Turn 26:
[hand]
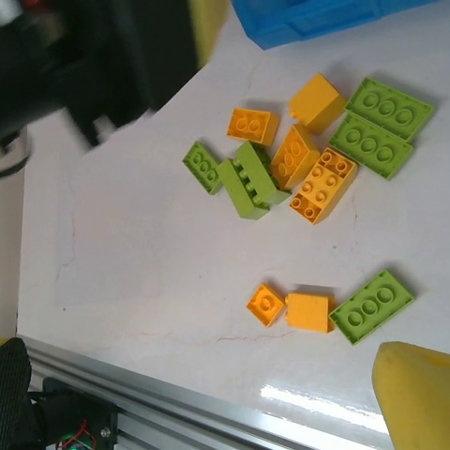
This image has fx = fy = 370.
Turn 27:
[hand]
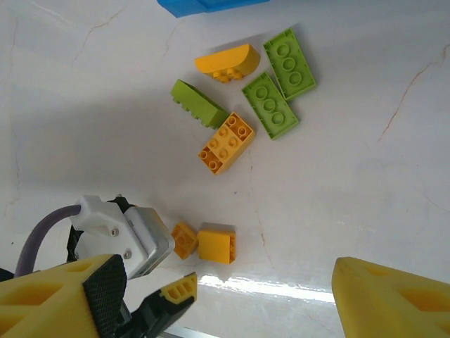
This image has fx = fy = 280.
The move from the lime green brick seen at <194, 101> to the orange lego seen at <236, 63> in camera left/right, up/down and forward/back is 4cm to the right, 3cm up and 2cm back.
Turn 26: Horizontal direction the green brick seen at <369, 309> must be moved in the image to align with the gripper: left.
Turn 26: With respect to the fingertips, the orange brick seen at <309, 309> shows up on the right side of the frame.
